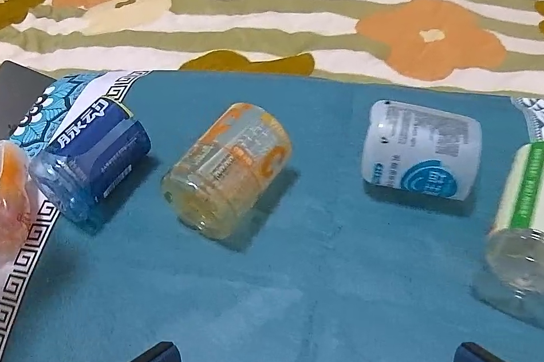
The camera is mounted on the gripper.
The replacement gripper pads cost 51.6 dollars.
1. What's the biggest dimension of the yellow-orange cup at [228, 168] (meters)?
0.097
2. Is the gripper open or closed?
Open, with the fingers wide apart
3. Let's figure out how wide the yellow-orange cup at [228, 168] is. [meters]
0.056
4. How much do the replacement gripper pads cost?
51.6 dollars
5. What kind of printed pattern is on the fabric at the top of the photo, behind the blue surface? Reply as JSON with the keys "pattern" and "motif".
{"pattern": "wavy stripes", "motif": "flowers"}
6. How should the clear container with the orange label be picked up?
Grip gently around its sides
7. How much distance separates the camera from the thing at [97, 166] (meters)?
0.278
